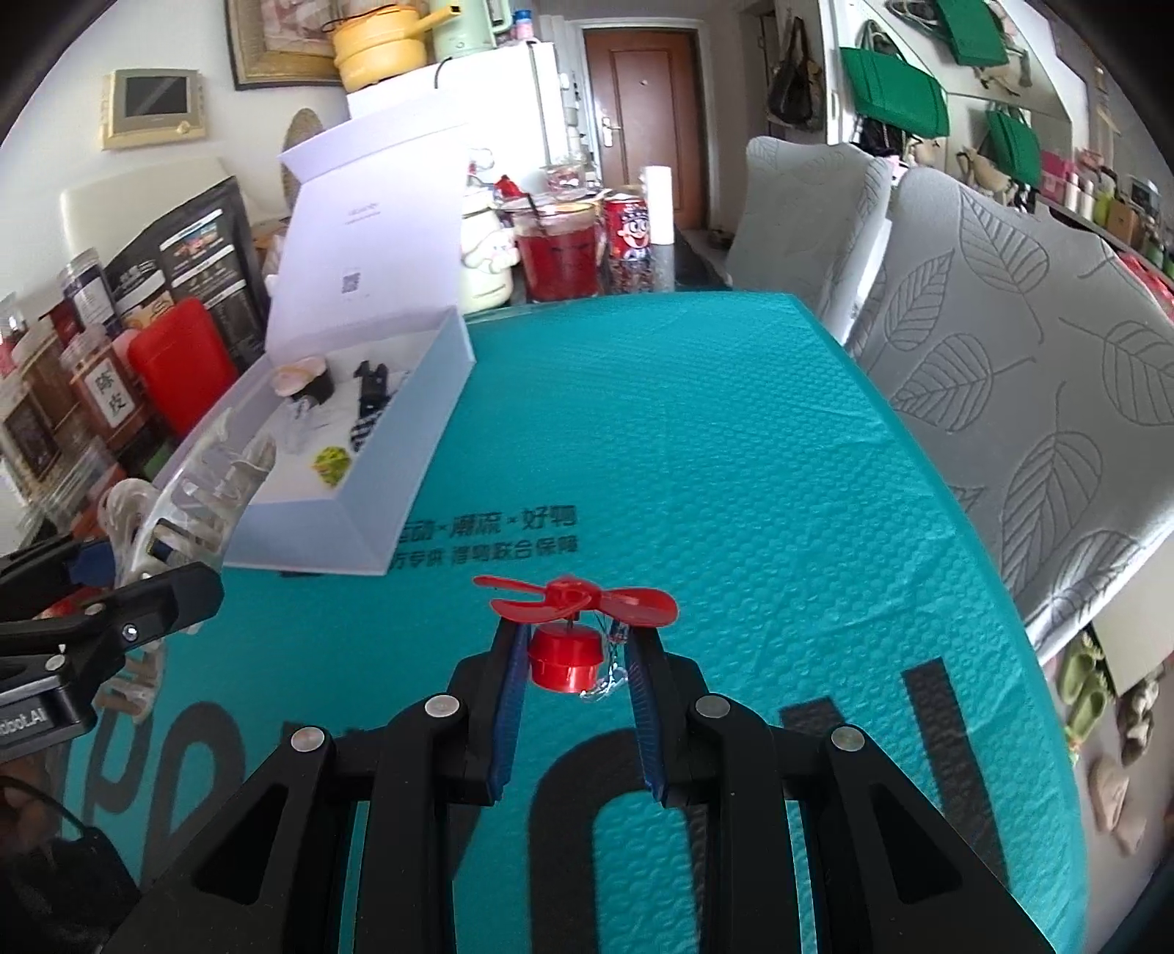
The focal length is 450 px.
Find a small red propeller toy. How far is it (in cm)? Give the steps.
Location: (569, 654)
Edge pixels: (575, 577), (575, 693)
Size in the image = 693 - 577 = 116 px
Physical size: about 3.0 cm
Depth = focal length * physical size / size in the image = 450 * 3.0 / 116 = 11.6 cm
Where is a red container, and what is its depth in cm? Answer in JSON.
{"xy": [625, 213], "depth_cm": 51.5}
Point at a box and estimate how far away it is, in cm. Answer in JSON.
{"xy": [373, 243], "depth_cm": 34.3}
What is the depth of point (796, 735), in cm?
7.3
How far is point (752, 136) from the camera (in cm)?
208.7
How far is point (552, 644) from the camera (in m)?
0.111
